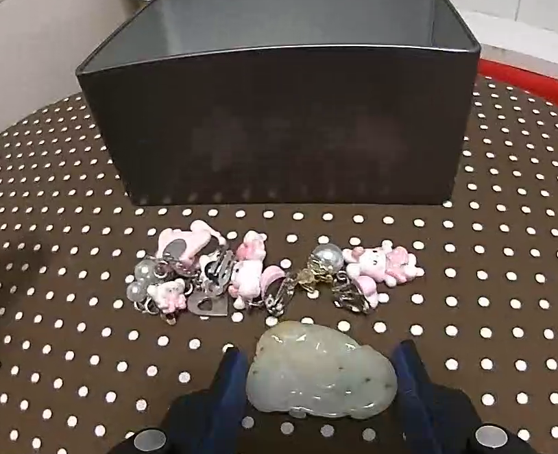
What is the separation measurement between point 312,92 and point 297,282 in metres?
0.06

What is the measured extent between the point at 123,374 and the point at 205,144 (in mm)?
87

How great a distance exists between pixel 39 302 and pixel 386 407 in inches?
5.54

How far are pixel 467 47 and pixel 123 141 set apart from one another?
132 millimetres

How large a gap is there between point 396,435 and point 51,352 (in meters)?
0.12

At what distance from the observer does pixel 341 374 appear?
0.11 m

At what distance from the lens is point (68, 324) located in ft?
0.48

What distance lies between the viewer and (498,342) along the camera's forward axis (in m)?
0.12

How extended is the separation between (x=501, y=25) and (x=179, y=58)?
4.347 feet

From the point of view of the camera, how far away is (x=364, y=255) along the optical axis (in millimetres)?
143

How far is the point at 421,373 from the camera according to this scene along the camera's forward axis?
94 mm

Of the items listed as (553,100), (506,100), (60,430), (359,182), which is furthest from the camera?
(553,100)

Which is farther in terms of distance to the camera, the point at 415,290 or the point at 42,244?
the point at 42,244

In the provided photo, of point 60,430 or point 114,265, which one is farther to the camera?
point 114,265

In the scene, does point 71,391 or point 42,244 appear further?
point 42,244

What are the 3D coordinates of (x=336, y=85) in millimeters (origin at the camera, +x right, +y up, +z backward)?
(18, 46, -130)

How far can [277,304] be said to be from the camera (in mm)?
138

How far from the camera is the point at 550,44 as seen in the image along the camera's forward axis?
989mm

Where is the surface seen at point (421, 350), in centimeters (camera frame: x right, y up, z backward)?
(4.5, -3.9, -12.5)

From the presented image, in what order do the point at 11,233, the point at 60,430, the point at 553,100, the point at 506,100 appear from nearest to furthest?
1. the point at 60,430
2. the point at 11,233
3. the point at 506,100
4. the point at 553,100

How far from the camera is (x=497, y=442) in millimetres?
65

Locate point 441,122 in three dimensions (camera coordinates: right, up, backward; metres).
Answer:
(0.055, 0.037, -0.134)

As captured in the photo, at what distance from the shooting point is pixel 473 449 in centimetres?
6.5
